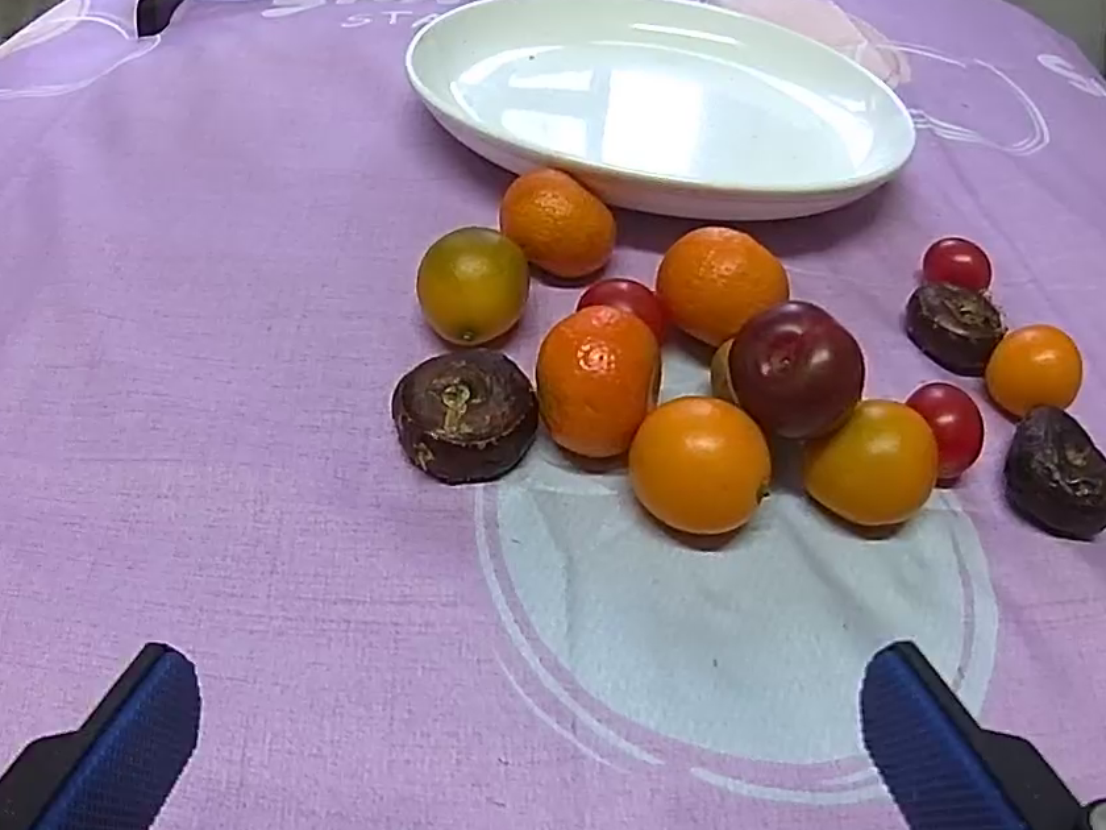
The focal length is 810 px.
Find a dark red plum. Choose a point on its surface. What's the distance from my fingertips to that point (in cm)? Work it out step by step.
Where the fingertips would meet: at (526, 637), depth ~ 13.1 cm
Dark red plum: at (795, 368), depth ~ 20.7 cm
Ahead = object depth - fingertip depth = 20.7 - 13.1 = 7.6 cm
Right of the fingertips ~ 7.1 cm
Down from the fingertips ~ -5.0 cm
Distance = sqrt(ahead**2 + right**2 + down**2) = sqrt(7.6**2 + 7.1**2 + (-5.0)**2) = 11.5 cm
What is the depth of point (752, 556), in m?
0.221
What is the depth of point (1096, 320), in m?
0.308
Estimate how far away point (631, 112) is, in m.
0.387
